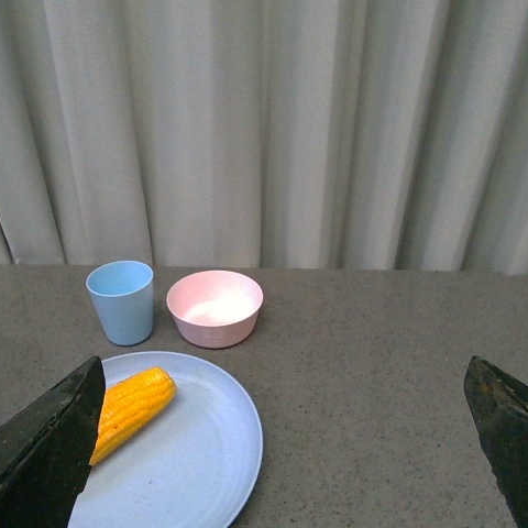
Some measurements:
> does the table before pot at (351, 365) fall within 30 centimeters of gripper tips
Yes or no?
No
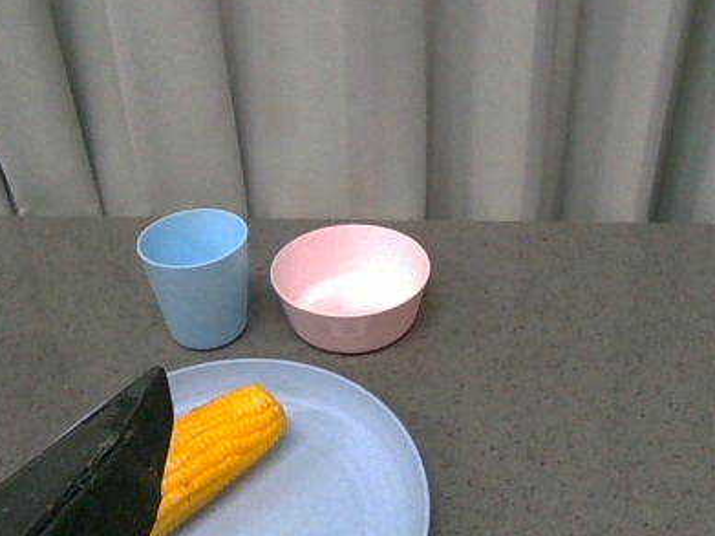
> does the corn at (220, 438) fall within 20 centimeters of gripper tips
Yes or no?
No
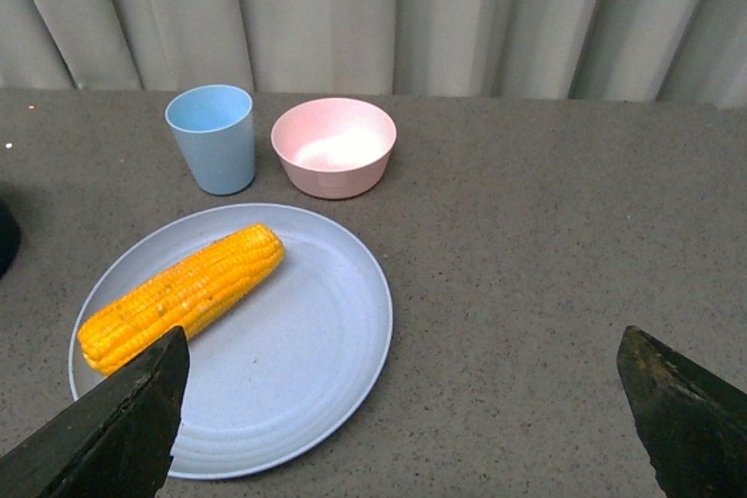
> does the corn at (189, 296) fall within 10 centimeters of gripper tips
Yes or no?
No
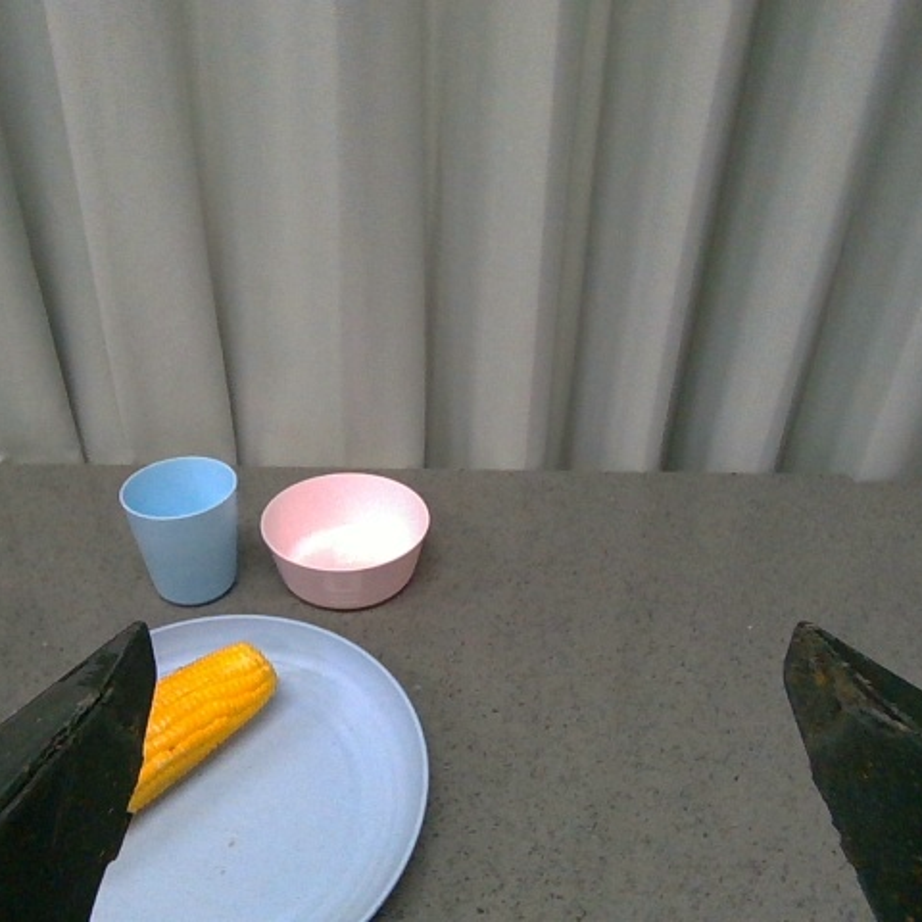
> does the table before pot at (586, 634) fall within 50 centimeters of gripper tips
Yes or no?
Yes
